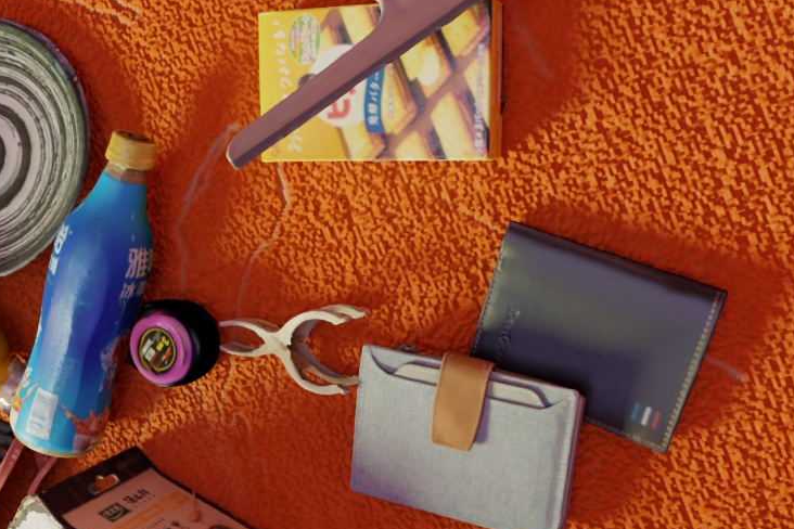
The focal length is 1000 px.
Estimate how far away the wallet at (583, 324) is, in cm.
55.4
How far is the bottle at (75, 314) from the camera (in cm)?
65.6
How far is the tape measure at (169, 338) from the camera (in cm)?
65.2
